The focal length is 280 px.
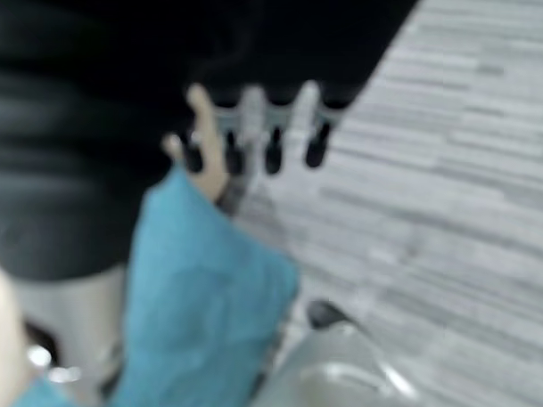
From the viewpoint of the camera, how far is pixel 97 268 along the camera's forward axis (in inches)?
3.21

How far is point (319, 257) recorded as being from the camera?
2.075 ft

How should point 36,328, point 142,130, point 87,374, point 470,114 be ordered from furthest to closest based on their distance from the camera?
point 470,114 > point 87,374 > point 36,328 > point 142,130

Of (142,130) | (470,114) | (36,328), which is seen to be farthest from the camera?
(470,114)

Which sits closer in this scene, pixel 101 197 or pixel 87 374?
pixel 101 197

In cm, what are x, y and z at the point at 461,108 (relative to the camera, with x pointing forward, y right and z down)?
(66.4, 42.6, -21.4)

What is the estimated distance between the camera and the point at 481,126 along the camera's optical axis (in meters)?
0.640

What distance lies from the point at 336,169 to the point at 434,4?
1.698 ft

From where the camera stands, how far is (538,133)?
1.995 feet

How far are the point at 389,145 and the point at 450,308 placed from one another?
368mm

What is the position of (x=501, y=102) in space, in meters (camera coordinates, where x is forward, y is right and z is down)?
(0.645, 0.500, -0.219)

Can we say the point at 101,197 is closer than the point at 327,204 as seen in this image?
Yes

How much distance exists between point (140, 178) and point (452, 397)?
2.142ft

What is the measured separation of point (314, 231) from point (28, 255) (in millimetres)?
609

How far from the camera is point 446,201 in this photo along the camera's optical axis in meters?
0.607

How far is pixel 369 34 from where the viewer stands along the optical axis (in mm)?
80

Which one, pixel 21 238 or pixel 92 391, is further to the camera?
pixel 92 391

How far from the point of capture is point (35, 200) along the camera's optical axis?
0.215 ft

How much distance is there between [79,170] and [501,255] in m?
0.692

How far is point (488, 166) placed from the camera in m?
0.611

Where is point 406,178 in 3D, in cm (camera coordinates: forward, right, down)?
(64.4, 29.8, -5.5)

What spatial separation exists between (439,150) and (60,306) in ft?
2.384

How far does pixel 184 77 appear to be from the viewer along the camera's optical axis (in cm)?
6.4
